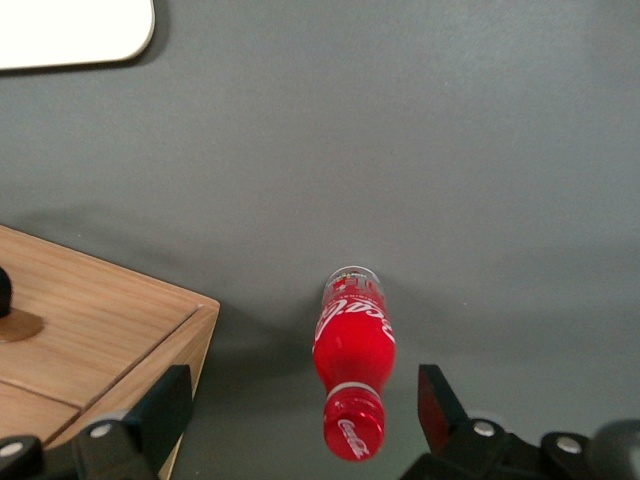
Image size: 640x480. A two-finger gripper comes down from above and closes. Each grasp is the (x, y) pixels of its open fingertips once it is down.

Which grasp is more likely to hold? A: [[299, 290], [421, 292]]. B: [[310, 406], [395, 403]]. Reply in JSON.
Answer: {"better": "B", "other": "misses"}

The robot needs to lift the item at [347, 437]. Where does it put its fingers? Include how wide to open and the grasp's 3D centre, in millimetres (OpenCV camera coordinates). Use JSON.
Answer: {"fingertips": [[305, 398], [400, 395]], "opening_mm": 49, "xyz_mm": [14, 80, 196]}

